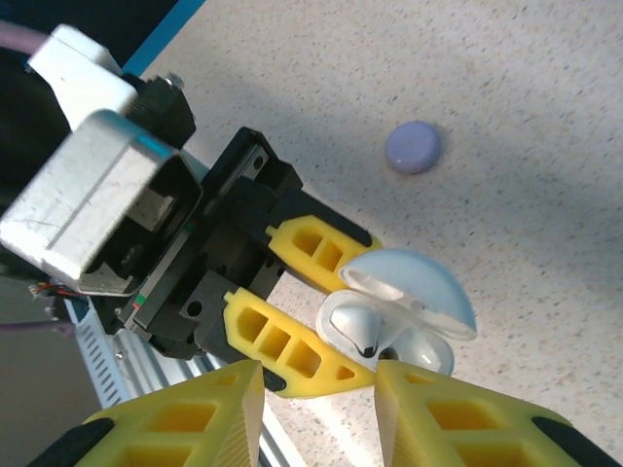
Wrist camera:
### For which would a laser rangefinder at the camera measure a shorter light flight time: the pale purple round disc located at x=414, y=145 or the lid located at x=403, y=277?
The lid.

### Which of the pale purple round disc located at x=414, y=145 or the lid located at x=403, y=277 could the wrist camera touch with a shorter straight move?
The lid.

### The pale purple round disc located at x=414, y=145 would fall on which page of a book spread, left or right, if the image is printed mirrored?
Left.

